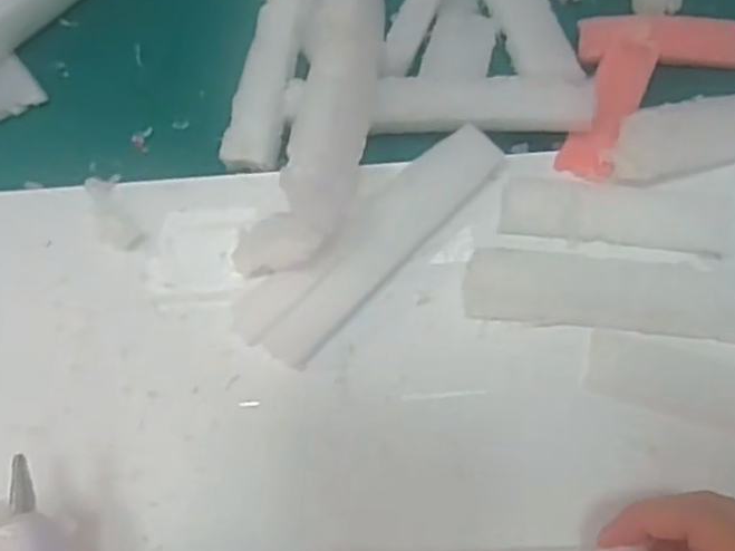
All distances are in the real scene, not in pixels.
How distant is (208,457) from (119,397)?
5.3 centimetres

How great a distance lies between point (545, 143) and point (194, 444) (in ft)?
0.788

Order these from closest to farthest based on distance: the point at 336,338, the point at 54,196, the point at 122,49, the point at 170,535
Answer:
1. the point at 170,535
2. the point at 336,338
3. the point at 54,196
4. the point at 122,49

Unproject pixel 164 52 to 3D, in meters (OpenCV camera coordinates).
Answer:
(-0.121, -0.133, 0.485)

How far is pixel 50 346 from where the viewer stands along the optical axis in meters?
0.390

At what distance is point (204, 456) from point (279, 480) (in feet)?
0.119

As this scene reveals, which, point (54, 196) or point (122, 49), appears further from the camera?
point (122, 49)

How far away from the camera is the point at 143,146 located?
453 millimetres

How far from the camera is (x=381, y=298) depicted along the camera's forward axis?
0.386m

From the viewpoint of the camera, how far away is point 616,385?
14.11 inches

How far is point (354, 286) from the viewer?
384 mm

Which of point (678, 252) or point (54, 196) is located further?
point (54, 196)

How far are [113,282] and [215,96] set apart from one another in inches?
5.11

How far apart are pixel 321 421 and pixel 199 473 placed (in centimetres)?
5.8

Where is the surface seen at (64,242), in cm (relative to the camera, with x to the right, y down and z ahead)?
(-15.4, -1.7, 41.3)

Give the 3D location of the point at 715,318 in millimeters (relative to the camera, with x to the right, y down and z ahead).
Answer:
(163, 20, 368)

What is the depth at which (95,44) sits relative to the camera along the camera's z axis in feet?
1.615

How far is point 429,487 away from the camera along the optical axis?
1.130 feet

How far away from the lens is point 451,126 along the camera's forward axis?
16.23 inches

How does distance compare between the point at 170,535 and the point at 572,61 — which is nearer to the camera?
the point at 170,535

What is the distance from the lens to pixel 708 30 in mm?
449

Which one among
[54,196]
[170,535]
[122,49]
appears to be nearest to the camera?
[170,535]

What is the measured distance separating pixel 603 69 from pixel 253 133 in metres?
0.192
